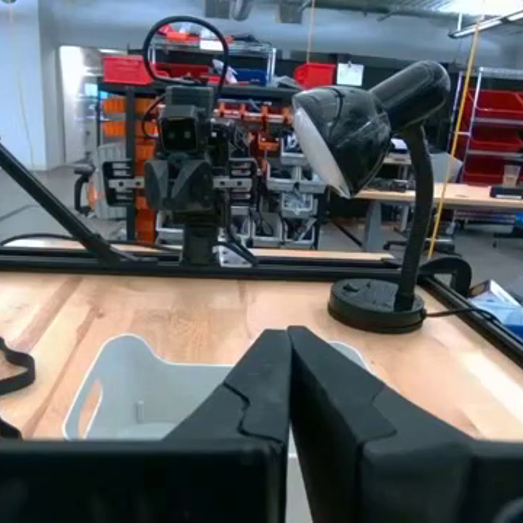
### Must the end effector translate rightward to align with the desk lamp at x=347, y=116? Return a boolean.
true

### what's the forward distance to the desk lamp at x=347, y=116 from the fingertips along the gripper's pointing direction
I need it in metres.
0.415 m

